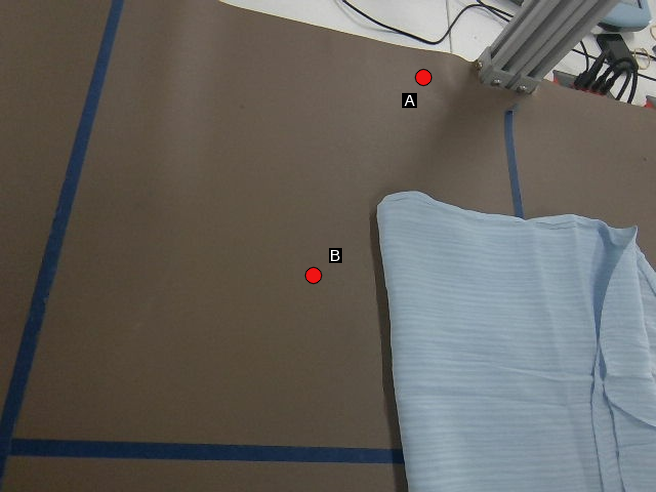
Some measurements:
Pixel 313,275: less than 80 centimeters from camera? Yes.
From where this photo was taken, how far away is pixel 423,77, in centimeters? Roughly 49.4 centimeters.
